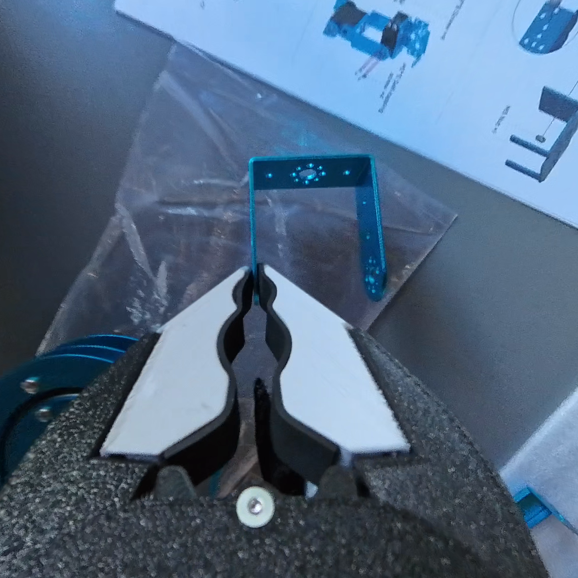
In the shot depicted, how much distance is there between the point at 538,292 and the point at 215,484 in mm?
215

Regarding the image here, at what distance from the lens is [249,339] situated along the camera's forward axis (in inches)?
8.10

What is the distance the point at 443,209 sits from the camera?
19.4 cm

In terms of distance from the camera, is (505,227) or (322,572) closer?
(322,572)

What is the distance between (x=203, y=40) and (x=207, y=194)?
8.0cm

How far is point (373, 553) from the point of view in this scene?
4.6 cm

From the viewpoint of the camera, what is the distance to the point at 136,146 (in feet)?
0.608

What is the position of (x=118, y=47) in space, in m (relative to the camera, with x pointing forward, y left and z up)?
(0.177, 0.097, 0.135)

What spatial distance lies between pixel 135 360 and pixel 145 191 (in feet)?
0.467

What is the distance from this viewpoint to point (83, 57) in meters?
0.177

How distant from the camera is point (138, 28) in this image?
0.175 metres

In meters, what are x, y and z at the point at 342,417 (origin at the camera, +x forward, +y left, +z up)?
(0.070, -0.011, -0.028)

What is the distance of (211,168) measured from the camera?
18.8 centimetres

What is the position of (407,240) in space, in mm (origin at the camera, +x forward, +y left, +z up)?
(197, -67, 28)

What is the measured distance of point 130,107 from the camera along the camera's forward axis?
18.2 cm

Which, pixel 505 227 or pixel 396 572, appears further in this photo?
pixel 505 227

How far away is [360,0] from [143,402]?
0.214 m

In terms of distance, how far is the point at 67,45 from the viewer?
0.176 m

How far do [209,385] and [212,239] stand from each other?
13.4cm

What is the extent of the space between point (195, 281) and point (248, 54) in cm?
13.0
